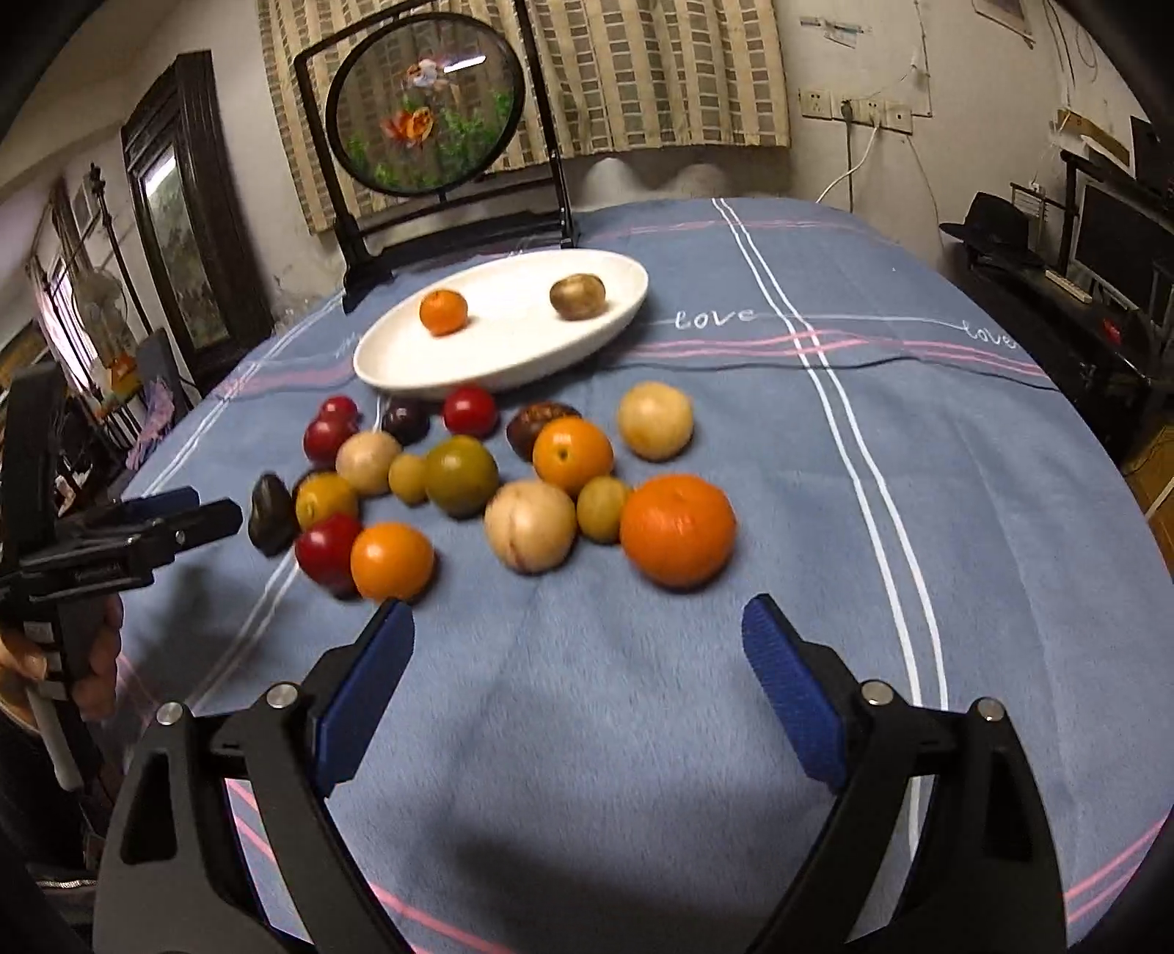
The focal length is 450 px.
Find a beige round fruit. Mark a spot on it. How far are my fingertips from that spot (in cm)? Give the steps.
Where the fingertips would meet: pixel (584, 604), depth ≈ 12.9 cm
Beige round fruit: pixel (654, 419), depth ≈ 21.4 cm
Forward = object depth - fingertip depth = 21.4 - 12.9 = 8.5 cm
Right of the fingertips ≈ 3.4 cm
Down from the fingertips ≈ -6.5 cm
Total distance = √(forward² + right² + down²) = √(8.5² + 3.4² + (-6.5)²) = 11.2 cm
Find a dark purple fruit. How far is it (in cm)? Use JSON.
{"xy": [405, 419], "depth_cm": 27.3}
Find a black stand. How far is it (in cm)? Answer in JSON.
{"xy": [368, 269], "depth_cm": 60.6}
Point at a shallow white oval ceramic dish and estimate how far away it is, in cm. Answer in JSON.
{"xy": [515, 339], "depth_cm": 35.5}
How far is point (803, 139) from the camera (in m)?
0.818
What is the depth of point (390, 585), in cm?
17.3
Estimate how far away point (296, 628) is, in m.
0.186
